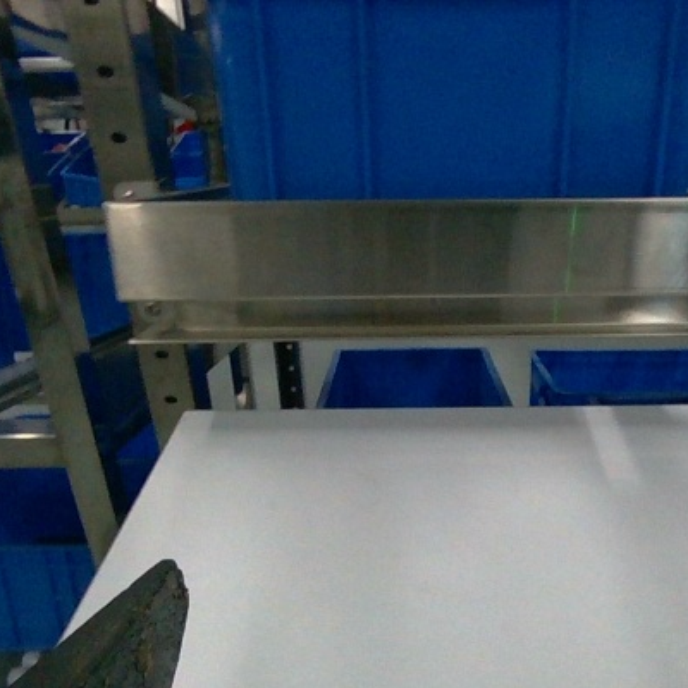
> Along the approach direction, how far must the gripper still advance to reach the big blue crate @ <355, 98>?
~0.442 m
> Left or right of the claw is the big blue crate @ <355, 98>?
left
